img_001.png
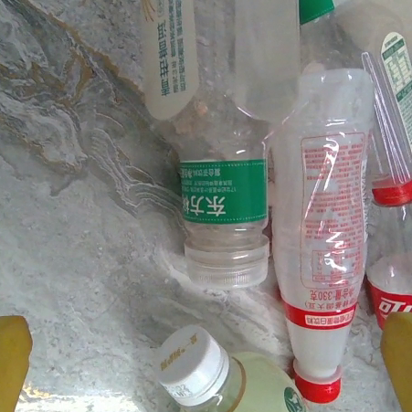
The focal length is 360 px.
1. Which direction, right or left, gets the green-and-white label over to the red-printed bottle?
Right
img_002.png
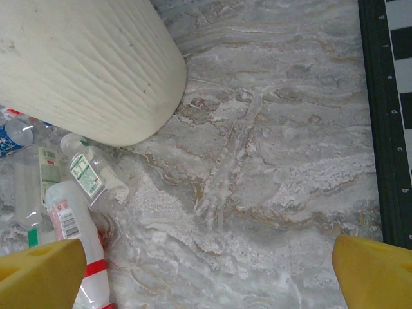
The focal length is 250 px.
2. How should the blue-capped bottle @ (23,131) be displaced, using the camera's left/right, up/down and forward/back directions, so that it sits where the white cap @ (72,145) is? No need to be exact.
Right 0.15 m, down 0.03 m and back 0.10 m
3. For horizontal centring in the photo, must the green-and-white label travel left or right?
Right
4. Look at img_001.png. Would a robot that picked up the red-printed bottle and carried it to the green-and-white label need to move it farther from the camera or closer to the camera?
Closer
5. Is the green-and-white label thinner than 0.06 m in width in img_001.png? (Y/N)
Y
